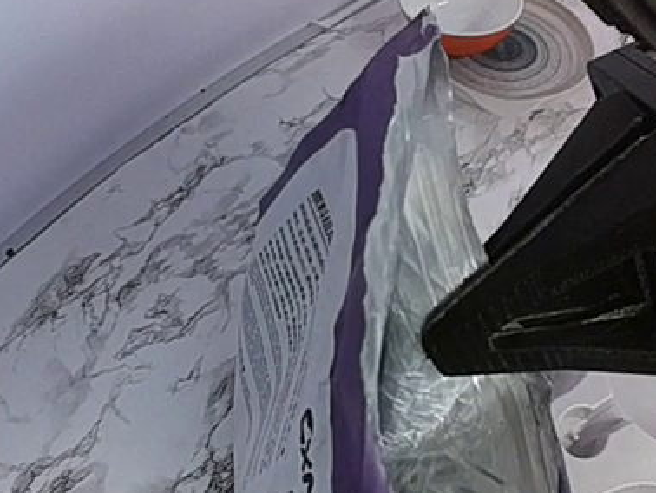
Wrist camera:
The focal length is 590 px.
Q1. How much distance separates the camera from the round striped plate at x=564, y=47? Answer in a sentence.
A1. The round striped plate at x=564, y=47 lies at roughly 54.9 cm from the camera.

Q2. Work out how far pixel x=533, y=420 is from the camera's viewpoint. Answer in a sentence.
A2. The distance between the lens and pixel x=533, y=420 is 14.3 cm.

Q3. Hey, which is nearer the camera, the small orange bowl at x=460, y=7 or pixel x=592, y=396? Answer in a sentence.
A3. Between the small orange bowl at x=460, y=7 and pixel x=592, y=396, the lens is nearest to pixel x=592, y=396.

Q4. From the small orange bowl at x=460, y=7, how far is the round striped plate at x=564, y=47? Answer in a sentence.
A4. The estimated distance from the round striped plate at x=564, y=47 to the small orange bowl at x=460, y=7 is 11.5 cm.

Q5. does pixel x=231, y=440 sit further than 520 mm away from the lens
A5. No.

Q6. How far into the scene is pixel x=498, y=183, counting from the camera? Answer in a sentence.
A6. From the lens, pixel x=498, y=183 is about 48.8 cm away.

